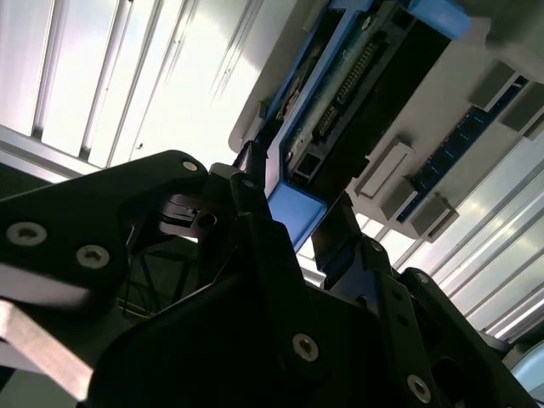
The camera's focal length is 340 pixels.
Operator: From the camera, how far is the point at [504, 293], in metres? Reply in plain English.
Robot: Roughly 0.373 meters.
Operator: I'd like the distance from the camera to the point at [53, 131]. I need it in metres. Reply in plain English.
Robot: Its depth is about 0.281 meters.
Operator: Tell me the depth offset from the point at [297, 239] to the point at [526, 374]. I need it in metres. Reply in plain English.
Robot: by 0.251 meters
